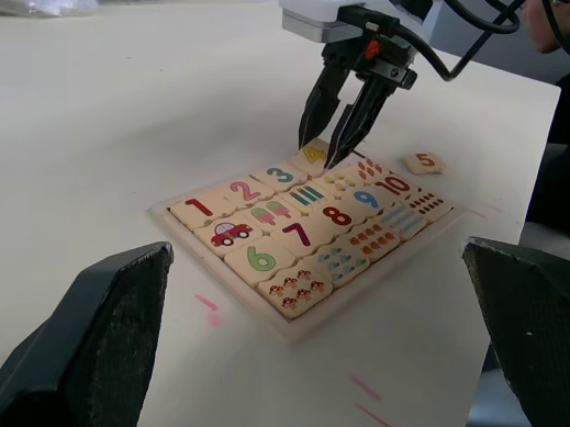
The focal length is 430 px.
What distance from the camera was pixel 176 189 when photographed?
29.2cm

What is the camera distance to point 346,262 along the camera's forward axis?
0.854 ft

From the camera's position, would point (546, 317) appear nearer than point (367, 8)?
Yes

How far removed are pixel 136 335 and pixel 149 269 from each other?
15mm

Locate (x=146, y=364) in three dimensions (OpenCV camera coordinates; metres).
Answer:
(-0.027, 0.030, 0.085)

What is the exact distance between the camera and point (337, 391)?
0.640 ft

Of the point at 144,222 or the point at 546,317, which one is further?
the point at 144,222

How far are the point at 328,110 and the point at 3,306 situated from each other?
269mm

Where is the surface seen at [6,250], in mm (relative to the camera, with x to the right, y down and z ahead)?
(-147, 20, 222)

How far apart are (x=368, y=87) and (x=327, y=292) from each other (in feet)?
0.508

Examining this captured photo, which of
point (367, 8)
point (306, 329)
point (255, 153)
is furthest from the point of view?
point (255, 153)

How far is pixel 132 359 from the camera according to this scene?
0.076 m

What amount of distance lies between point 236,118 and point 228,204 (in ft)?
0.459

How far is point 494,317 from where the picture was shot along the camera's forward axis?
0.296 ft

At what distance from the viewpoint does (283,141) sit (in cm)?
37.7

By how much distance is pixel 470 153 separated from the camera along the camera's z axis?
42.6cm

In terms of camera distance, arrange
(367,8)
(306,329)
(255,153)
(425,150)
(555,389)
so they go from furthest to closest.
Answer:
(425,150) → (255,153) → (367,8) → (306,329) → (555,389)

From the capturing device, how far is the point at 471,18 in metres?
0.295

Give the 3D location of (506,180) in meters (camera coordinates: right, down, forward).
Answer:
(0.203, -0.030, 0.394)

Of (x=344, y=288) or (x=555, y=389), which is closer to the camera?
(x=555, y=389)

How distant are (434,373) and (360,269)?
71 millimetres

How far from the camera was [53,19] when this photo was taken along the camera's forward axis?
0.550 metres

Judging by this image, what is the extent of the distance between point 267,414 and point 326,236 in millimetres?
124
